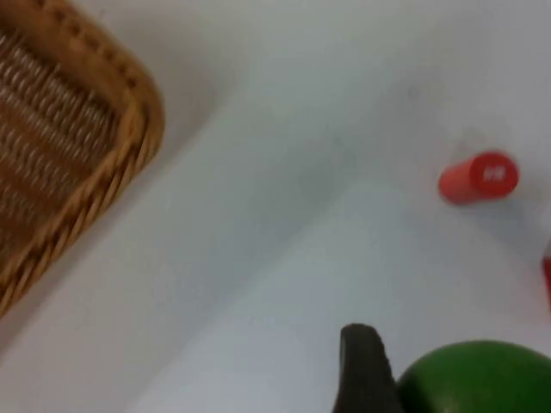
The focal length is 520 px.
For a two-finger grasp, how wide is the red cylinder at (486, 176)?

26mm

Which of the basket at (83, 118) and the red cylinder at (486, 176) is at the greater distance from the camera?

The basket

